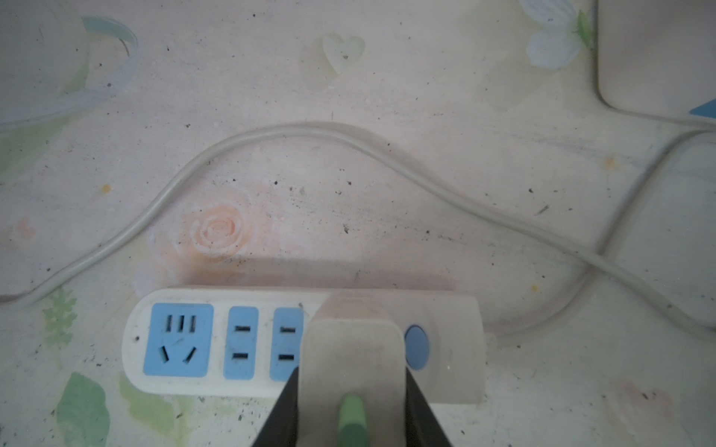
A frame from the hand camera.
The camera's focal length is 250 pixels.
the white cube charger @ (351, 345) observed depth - 0.076 m
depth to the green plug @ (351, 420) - 0.066 m
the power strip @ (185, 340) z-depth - 0.135 m
